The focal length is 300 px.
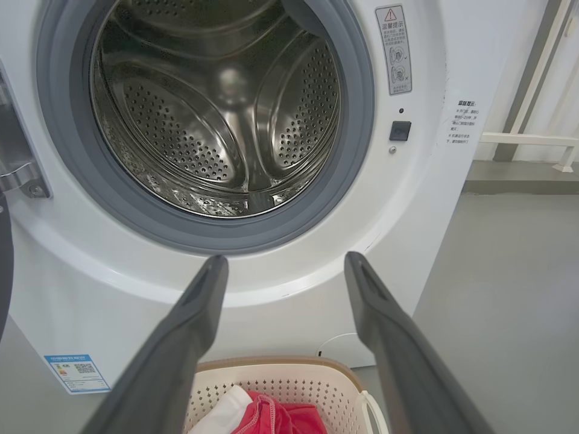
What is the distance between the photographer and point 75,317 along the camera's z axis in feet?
1.267

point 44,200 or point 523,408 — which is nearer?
point 44,200

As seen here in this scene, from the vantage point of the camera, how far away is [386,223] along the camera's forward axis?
0.379 m

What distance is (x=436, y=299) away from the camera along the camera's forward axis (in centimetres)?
72.9

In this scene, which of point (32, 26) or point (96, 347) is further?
point (96, 347)

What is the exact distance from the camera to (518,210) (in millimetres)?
1169

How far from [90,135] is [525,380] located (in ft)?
2.824

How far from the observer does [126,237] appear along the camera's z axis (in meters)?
0.371

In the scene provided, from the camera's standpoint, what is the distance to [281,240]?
39.9 centimetres

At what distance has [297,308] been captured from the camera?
0.452 m

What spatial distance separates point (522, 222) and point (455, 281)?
560 mm

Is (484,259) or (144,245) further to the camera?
(484,259)

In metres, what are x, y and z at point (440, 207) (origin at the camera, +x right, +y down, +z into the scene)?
(0.188, -0.012, 0.359)

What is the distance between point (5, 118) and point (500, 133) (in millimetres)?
1556

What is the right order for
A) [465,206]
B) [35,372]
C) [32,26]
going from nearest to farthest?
[32,26]
[35,372]
[465,206]

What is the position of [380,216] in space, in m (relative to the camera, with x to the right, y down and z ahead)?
(0.119, 0.000, 0.380)

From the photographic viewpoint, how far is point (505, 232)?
1025 millimetres

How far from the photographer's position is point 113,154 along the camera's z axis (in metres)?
0.337

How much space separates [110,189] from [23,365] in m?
0.439

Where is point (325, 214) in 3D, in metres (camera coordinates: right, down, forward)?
(0.047, -0.003, 0.380)

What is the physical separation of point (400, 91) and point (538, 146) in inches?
59.15

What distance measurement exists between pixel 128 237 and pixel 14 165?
135 mm

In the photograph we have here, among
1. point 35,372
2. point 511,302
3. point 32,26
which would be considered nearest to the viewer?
point 32,26
